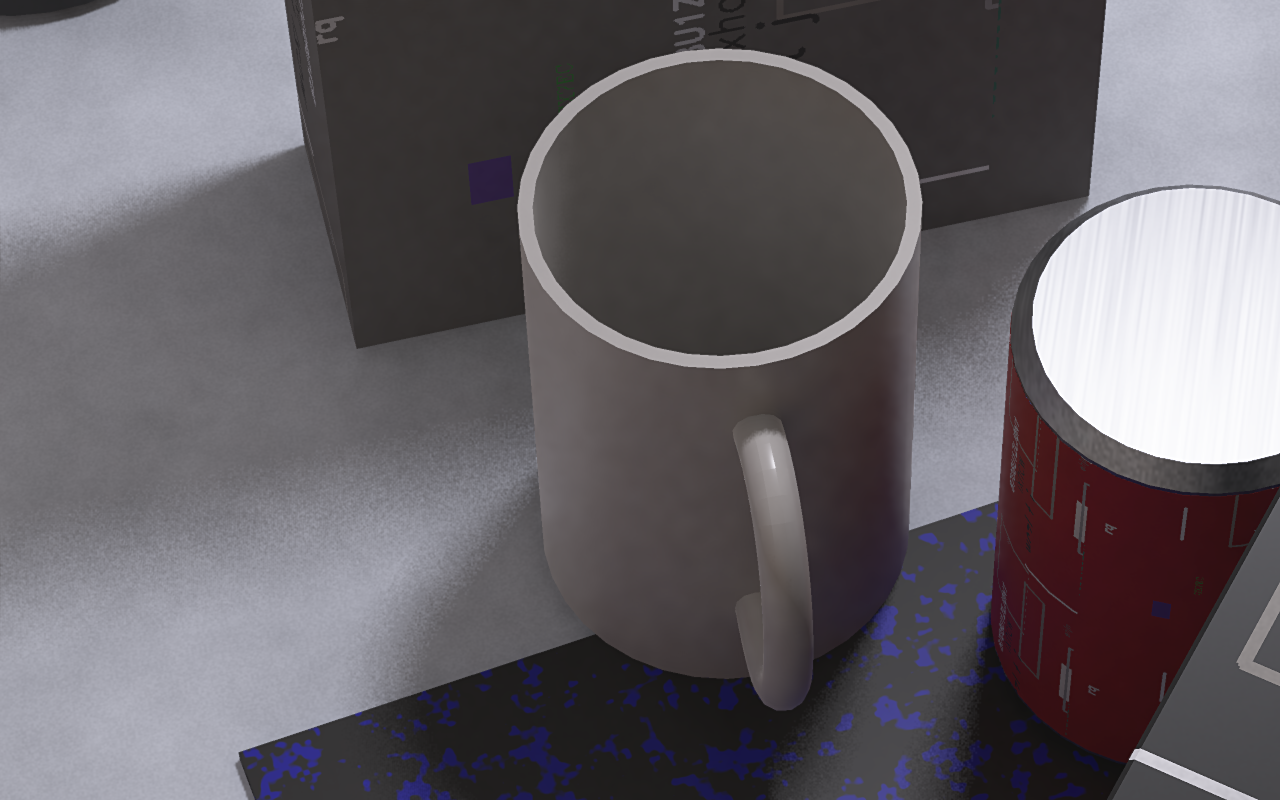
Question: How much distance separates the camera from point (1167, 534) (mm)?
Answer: It's about 869 mm away.

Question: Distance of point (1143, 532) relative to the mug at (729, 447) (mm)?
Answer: Just about 83 mm.

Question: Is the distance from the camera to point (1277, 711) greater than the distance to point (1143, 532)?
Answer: No

